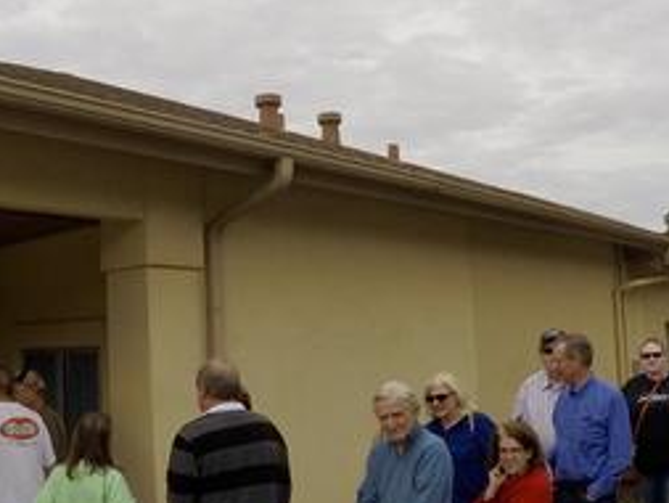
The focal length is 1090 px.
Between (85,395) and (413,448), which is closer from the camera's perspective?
(413,448)

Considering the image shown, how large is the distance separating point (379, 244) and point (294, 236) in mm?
1218

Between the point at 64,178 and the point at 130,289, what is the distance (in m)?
0.88

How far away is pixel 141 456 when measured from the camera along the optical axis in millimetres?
6503

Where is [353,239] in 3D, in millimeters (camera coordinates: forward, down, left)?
(8494, -90, -137)

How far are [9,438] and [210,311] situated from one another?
5.35 feet

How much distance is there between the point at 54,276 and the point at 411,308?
2.99 m

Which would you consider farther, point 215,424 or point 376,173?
point 376,173

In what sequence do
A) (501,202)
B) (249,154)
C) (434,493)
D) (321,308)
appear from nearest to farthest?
(434,493) → (249,154) → (321,308) → (501,202)

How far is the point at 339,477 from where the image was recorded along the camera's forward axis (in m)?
8.16

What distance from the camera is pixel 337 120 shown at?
1545cm

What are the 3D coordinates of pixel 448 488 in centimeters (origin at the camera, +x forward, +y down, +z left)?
(451, 98, -47)

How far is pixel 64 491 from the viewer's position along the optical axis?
5.17 meters

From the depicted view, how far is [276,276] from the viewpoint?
758 cm

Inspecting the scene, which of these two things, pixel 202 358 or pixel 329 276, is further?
pixel 329 276

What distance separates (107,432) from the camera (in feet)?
17.2

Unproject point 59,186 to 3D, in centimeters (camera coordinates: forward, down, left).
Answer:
(609, -37, 156)

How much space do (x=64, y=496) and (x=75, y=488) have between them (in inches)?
2.6

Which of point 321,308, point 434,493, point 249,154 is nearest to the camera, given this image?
point 434,493

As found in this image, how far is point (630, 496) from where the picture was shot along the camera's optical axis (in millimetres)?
11176

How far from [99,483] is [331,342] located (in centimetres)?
322

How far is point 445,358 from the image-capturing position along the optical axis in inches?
381

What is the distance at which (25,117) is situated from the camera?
564 centimetres
